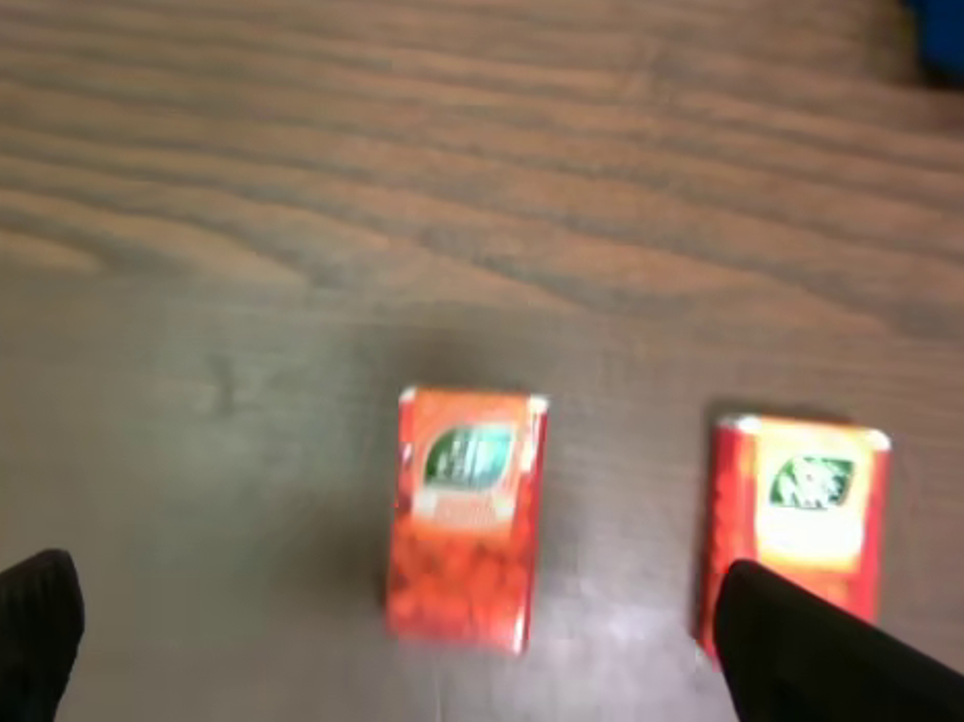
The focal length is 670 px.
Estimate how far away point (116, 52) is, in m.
0.197
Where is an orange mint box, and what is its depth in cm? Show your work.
Location: (469, 432)
Edge pixels: (456, 640), (475, 393)
Apparent size = √((475 − 456)² + (640 − 393)²) = 248 px
Real size ≈ 6.3 cm
Depth = focal length × real size ÷ apparent size = 670 × 6.3 ÷ 248 = 17.0 cm
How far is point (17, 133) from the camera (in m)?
0.196
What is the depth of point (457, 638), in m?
0.169
